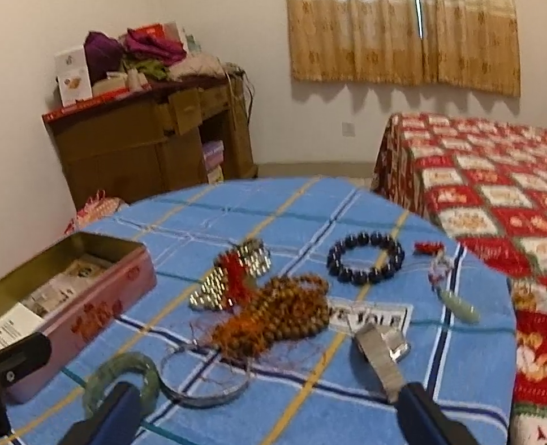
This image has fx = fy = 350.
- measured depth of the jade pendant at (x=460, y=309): 24.0 centimetres
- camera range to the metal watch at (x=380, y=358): 19.8 centimetres
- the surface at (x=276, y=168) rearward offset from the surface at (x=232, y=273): 216.4 centimetres
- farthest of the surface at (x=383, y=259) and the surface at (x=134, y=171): The surface at (x=134, y=171)
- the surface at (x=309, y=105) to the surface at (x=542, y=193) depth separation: 175.7 centimetres
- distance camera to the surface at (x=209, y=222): 47.1 centimetres
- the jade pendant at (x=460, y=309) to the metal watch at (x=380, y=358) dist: 9.2 centimetres
